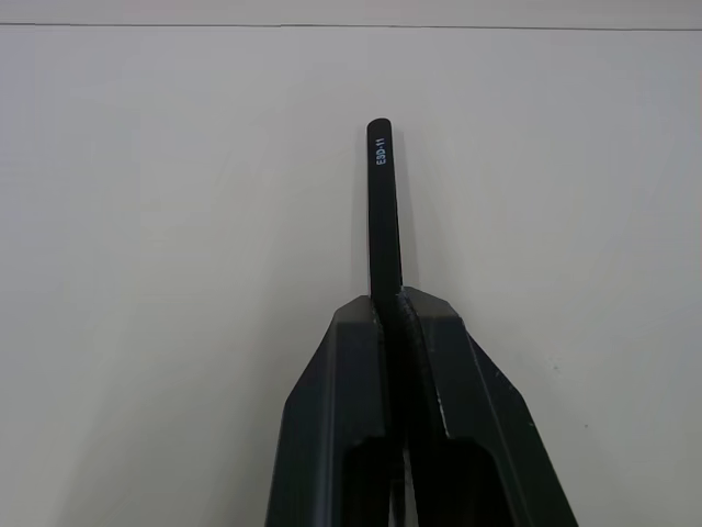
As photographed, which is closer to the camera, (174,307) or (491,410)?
(491,410)

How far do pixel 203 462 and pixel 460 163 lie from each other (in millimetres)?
100

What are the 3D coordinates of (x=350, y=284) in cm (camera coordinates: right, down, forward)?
(0.0, 0.5, 10.4)

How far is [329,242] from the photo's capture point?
0.111m

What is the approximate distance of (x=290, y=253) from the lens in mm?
110

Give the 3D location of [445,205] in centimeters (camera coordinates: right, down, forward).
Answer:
(2.6, -1.5, 11.8)

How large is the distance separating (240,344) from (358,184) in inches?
2.10

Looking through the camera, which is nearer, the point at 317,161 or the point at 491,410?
the point at 491,410

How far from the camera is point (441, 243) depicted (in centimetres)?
11.2

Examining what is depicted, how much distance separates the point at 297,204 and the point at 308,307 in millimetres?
31

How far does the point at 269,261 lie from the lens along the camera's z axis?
0.357 feet

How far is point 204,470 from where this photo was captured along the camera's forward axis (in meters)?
0.082

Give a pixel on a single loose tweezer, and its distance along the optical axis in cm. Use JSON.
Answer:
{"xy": [383, 199], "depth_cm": 11.2}

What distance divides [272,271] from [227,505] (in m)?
0.051

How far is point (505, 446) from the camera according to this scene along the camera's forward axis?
0.057 meters

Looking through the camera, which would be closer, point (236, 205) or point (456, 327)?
point (456, 327)

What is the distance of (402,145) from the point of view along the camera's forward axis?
0.428 feet

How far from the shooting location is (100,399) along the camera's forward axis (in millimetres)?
91
